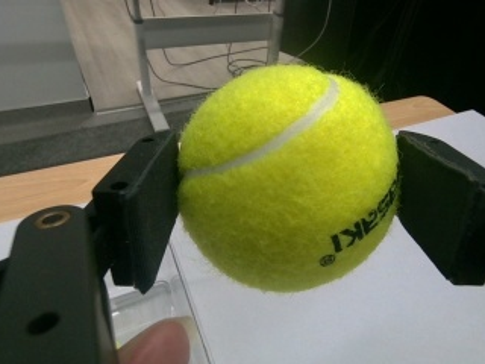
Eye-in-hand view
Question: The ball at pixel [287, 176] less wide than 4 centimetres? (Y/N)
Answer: N

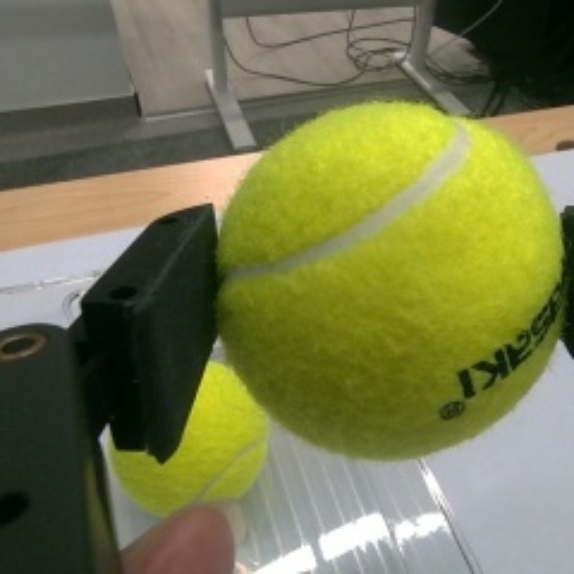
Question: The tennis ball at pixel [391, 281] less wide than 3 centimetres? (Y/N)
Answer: N

